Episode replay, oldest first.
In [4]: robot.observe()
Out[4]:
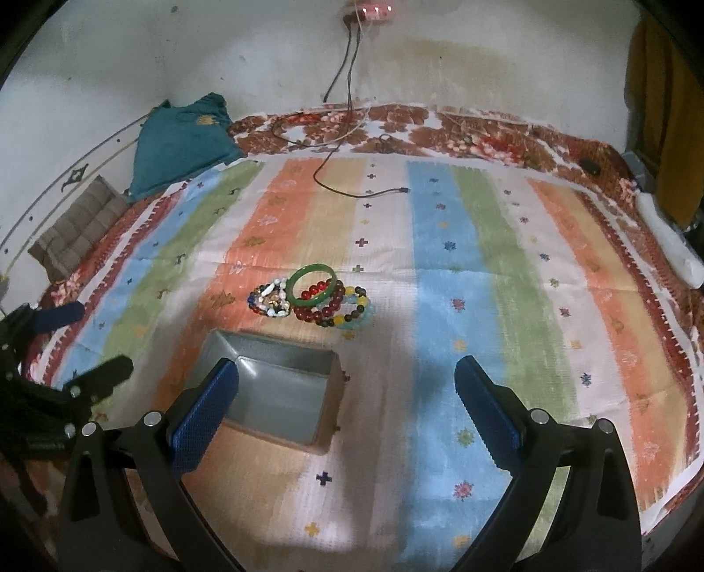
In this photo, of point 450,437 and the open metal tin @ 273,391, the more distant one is the open metal tin @ 273,391.
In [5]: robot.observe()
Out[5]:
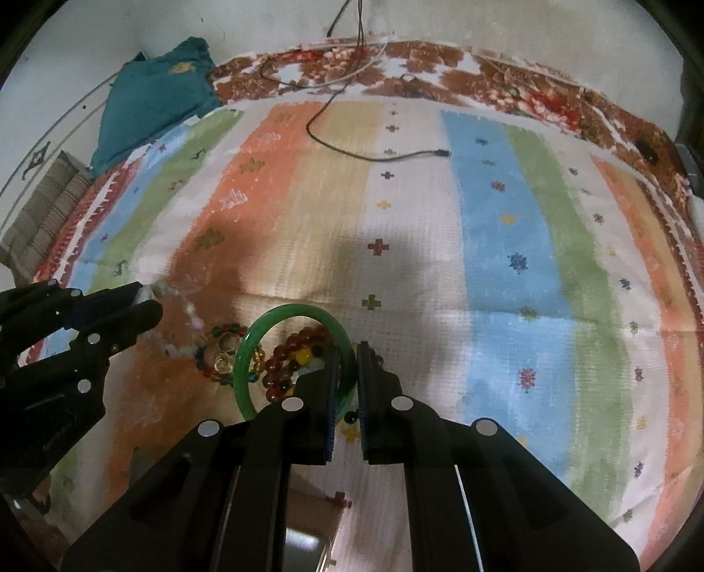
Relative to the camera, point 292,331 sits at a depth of 222 millimetres.
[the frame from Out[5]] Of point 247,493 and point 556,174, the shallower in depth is point 247,493.
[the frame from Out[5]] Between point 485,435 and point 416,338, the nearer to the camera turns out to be point 485,435.
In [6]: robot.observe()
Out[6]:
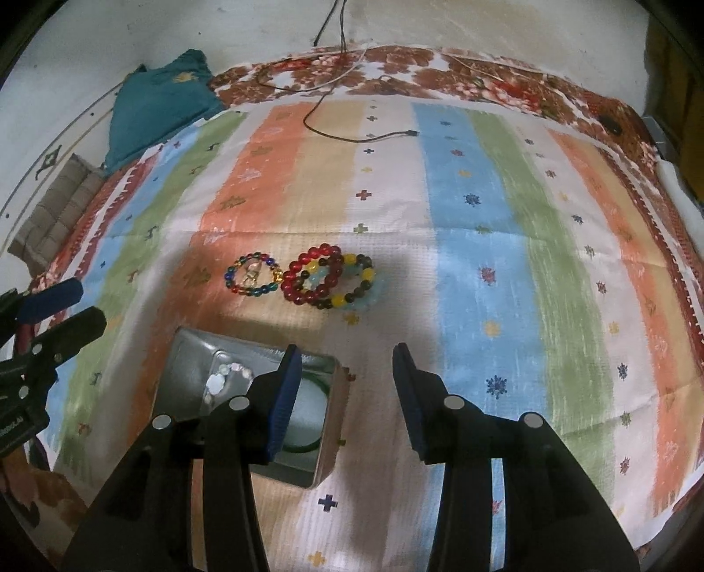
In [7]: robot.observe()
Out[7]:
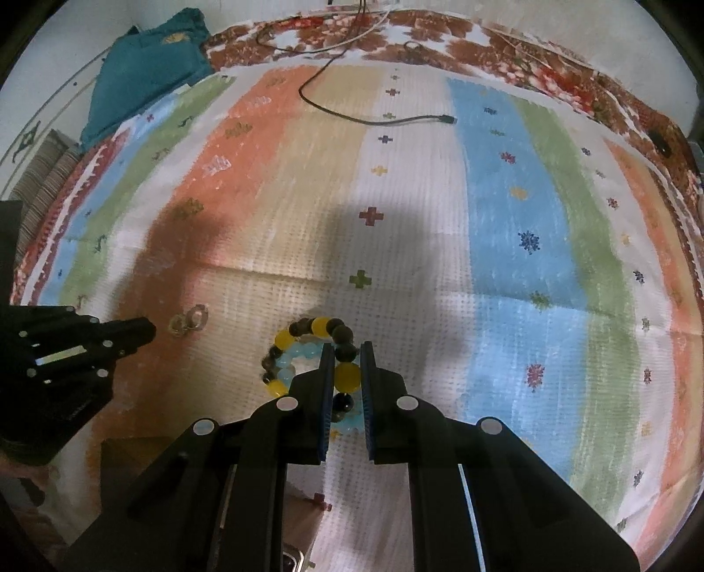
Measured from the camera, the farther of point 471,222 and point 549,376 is point 471,222.
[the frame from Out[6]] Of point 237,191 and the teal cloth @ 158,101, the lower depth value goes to point 237,191.
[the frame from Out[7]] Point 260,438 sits 62 millimetres from the camera.
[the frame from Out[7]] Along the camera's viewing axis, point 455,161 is 241 millimetres out.
